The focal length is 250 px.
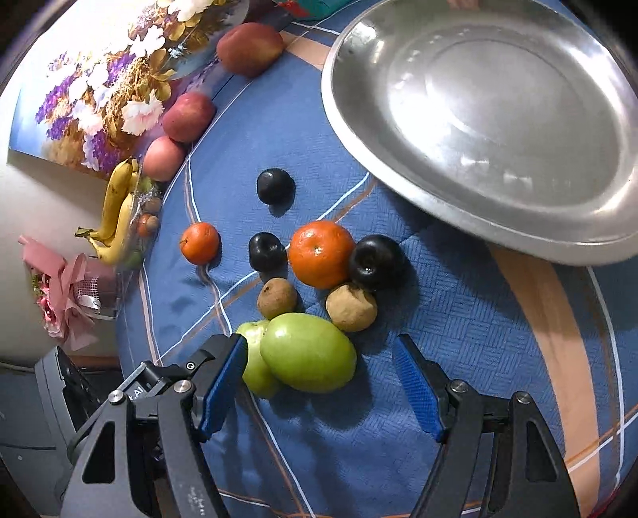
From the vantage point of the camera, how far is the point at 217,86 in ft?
0.889

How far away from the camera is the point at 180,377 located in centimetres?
11.3

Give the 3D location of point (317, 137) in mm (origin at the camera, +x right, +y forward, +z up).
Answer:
(-1, 157, 99)

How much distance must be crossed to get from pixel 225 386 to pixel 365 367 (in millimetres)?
78

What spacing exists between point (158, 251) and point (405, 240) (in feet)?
1.150

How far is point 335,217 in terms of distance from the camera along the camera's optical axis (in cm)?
14.7

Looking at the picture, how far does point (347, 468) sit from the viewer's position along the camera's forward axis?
0.125 meters

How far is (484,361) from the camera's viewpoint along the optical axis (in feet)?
0.306

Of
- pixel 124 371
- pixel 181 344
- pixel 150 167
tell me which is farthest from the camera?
pixel 124 371

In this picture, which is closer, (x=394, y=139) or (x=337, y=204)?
(x=394, y=139)

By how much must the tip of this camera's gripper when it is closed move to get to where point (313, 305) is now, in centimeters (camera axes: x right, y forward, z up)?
(-0.4, 2.3, 1.7)

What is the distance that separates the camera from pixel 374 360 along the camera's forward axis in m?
0.127

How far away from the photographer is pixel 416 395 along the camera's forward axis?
8.1 cm

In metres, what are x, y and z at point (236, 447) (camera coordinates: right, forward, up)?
(-0.083, 0.191, -0.175)

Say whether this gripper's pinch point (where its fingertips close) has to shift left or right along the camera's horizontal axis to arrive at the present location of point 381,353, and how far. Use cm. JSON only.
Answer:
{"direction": "right", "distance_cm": 3.3}

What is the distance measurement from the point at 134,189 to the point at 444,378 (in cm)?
41.9

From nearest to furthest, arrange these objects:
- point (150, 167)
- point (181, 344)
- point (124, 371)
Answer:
1. point (181, 344)
2. point (150, 167)
3. point (124, 371)

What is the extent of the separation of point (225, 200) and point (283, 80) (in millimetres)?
137

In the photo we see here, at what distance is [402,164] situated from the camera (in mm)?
106

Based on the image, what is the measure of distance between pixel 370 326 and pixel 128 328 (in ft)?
1.898

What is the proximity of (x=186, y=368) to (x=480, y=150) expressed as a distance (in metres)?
0.213

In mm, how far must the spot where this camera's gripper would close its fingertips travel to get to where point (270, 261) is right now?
64

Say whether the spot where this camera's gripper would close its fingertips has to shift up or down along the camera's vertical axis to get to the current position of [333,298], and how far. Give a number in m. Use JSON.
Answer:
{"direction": "up", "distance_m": 0.024}

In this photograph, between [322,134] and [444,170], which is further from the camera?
[322,134]

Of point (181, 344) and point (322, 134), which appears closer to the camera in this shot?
point (322, 134)

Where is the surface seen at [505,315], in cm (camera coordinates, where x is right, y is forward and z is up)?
(8.9, 9.0, -2.0)

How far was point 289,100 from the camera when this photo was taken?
0.579 feet
